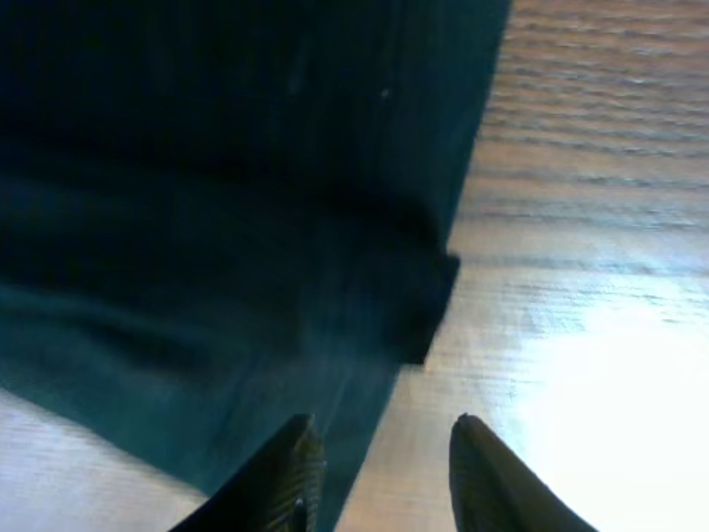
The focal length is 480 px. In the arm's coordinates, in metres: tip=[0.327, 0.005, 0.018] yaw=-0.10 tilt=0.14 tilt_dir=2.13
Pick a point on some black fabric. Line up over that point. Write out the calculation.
Black fabric: at (192, 155)
Where the gripper would land: (393, 367)
Error right in the picture ~ -0.047 m
Error up in the picture ~ 0.052 m
Picture right, in the arm's axes = (cos(yaw), sin(yaw)) = (cos(-0.10), sin(-0.10)) = (0.995, -0.100)
Picture up, in the arm's axes = (-sin(yaw), cos(yaw)) = (0.100, 0.995)
Move = error right * picture right + error up * picture up = -0.047 * (0.995, -0.100) + 0.052 * (0.100, 0.995) = (-0.042, 0.056) m
Target = tip + move = (0.327, 0.005) + (-0.042, 0.056) = (0.285, 0.061) m
Distance to move = sqrt((-0.042)**2 + 0.056**2) = 0.070 m
Already lined up (within 0.02 m)? 0.070 >= 0.02, so no
